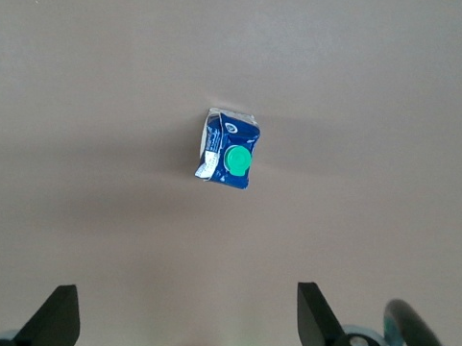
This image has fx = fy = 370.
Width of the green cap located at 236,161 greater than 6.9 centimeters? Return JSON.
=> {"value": false}
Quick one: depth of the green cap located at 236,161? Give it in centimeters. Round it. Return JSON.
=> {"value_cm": 44}
